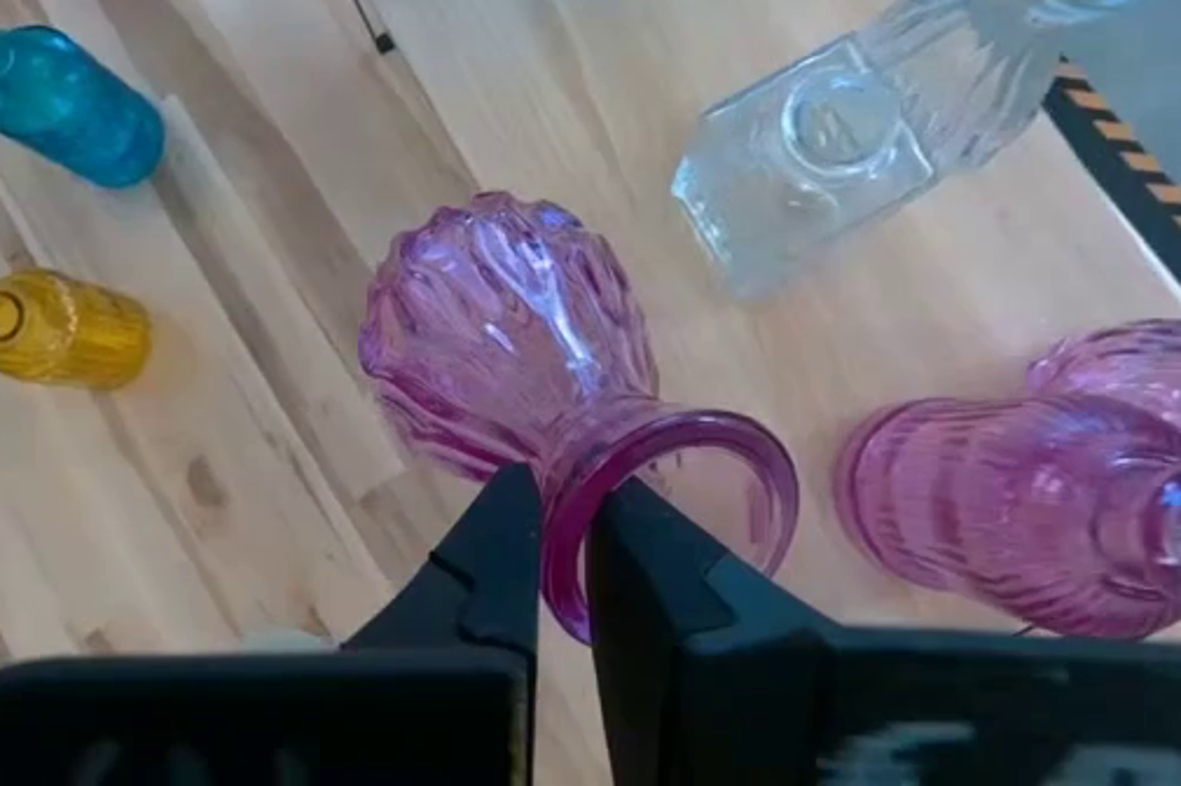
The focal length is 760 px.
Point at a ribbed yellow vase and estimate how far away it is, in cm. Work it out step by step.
Position in the image: (57, 331)
Edges: (50, 383), (62, 274)
Apparent span = √((62 - 50)² + (383 - 274)²) = 110 px
Actual span ≈ 5.7 cm
Distance = focal length × actual span / apparent span = 760 × 5.7 / 110 = 39.4 cm
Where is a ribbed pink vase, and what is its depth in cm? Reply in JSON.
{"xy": [508, 366], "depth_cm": 12.8}
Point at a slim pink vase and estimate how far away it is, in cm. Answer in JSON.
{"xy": [1142, 363], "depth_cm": 22.2}
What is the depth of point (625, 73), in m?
0.296
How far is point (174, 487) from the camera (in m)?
0.453
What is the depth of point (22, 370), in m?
0.385
